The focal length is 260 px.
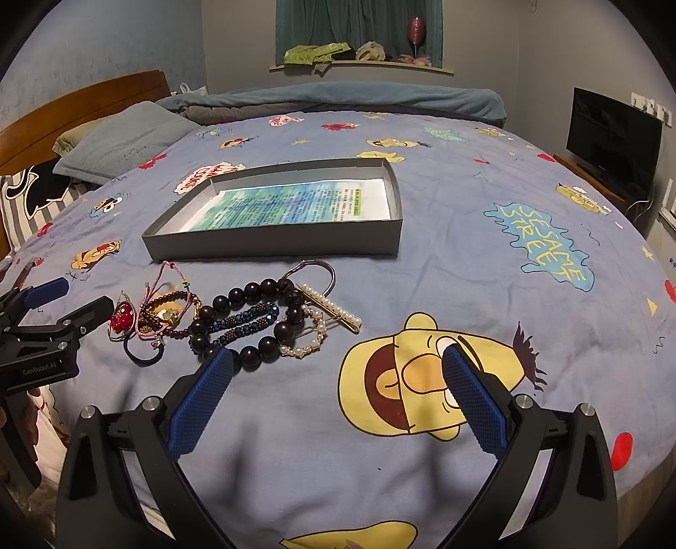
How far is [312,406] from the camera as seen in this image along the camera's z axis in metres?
0.146

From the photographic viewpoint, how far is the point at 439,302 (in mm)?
183

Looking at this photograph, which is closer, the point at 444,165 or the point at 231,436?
the point at 231,436

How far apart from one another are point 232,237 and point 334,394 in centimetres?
16.8

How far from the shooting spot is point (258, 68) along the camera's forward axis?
1.713 meters

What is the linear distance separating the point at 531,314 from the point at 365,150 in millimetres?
466

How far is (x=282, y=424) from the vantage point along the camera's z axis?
0.138 meters

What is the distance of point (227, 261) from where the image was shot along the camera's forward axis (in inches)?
9.69

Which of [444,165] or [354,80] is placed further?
[354,80]

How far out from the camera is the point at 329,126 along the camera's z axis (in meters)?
0.751

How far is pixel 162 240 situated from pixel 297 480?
26.6 cm

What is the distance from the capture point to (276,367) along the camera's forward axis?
0.165 meters

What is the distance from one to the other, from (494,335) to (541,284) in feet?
0.325

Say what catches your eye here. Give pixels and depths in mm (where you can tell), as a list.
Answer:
- pearl hair clip (332, 308): 188 mm
- black bead bracelet (249, 317)
- black TV (612, 131)
- grey box (275, 245): 234 mm

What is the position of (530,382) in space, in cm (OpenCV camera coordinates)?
(13.9, 7.5, 13.3)

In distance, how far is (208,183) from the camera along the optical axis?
15.12 inches

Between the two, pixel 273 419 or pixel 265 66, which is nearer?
pixel 273 419

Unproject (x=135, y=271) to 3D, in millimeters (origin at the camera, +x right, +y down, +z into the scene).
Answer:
(-248, -7, 255)
